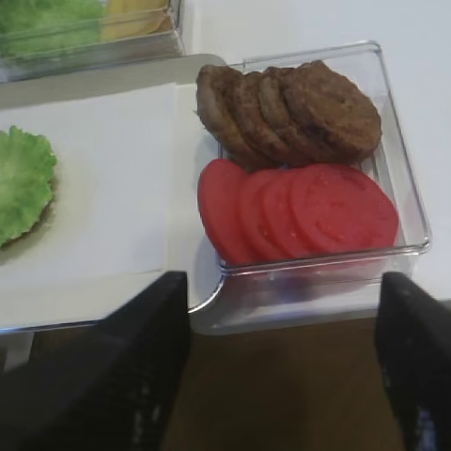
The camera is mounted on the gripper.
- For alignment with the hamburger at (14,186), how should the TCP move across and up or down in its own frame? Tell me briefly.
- It's 8.5 inches to the left and 2.0 inches down.
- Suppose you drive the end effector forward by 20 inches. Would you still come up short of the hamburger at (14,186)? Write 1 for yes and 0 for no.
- 0
